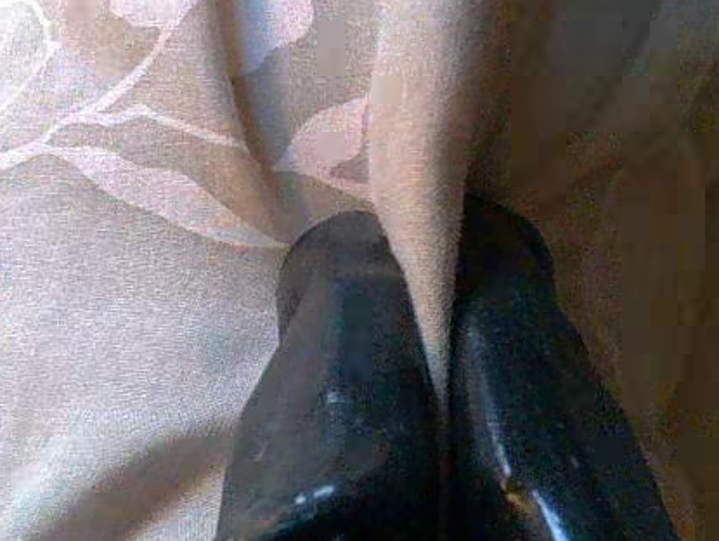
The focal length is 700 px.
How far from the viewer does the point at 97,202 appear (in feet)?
0.321

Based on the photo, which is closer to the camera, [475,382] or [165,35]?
[475,382]

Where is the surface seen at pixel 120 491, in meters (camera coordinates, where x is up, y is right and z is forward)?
(-0.029, -0.032, 0.097)

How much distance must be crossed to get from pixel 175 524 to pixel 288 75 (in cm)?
6.1

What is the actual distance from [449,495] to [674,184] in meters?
0.068

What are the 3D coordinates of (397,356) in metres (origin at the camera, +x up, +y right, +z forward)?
(-0.007, 0.003, 0.061)

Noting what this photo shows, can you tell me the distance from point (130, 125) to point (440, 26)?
0.049 meters

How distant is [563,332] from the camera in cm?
6.4

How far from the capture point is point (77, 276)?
0.327ft

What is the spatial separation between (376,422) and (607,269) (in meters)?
0.058

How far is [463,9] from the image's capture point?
0.063 m

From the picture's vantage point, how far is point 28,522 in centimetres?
9.9

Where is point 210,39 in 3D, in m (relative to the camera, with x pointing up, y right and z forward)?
(0.030, -0.019, 0.087)

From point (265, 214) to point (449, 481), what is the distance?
4.5cm

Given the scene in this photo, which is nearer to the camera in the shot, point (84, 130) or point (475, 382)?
point (475, 382)

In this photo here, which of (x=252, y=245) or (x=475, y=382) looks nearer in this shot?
(x=475, y=382)

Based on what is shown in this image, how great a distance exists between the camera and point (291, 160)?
8.9 cm

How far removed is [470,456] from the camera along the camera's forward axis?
0.058m

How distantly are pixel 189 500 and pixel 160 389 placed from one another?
1.5 centimetres

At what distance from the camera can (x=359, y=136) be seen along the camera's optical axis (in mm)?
86

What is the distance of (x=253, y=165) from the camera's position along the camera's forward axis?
9.0cm
